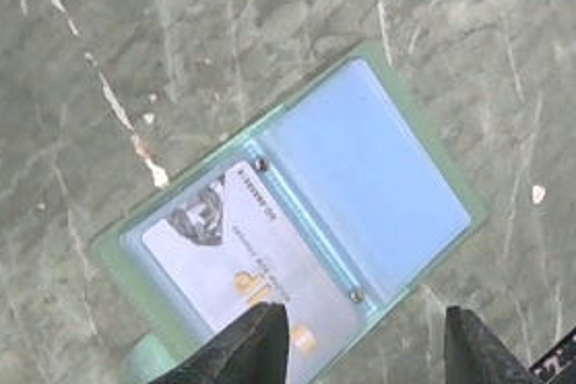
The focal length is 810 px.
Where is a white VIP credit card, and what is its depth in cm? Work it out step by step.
Position in the image: (226, 244)
Opposite edges: (188, 194), (322, 366)
Apparent size = √((322 - 188)² + (366 - 194)²) = 218 px
Actual size ≈ 9.1 cm
Depth = focal length × actual size / apparent size = 810 × 9.1 / 218 = 33.8 cm
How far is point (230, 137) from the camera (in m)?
0.342
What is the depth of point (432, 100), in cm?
39.7
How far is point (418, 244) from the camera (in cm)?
37.8
